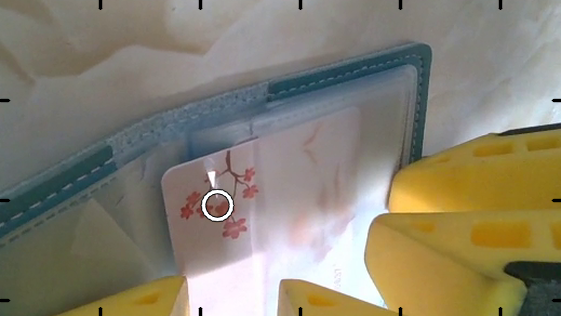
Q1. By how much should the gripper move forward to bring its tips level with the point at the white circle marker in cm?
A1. 1.0 cm

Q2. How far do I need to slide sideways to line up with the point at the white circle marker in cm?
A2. 0.4 cm left

